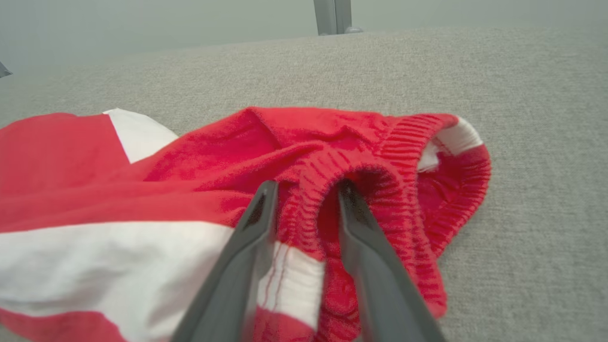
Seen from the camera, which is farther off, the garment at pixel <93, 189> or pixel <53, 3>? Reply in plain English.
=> From the camera's viewpoint, the farther of the garment at pixel <93, 189> and pixel <53, 3> is pixel <53, 3>.
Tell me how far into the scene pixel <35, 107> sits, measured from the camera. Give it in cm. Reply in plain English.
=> In this image, the depth of pixel <35, 107> is roughly 29.4 cm.
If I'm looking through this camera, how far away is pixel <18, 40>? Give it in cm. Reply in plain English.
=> The camera is separated from pixel <18, 40> by 74.0 cm.
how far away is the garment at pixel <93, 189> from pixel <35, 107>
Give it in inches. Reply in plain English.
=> The segment joining pixel <35, 107> and the garment at pixel <93, 189> has a length of 10.4 in.
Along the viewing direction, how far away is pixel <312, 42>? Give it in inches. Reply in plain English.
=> Relative to the camera, pixel <312, 42> sits at a depth of 11.9 in.
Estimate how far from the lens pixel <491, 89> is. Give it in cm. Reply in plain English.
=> The depth of pixel <491, 89> is 19.6 cm.
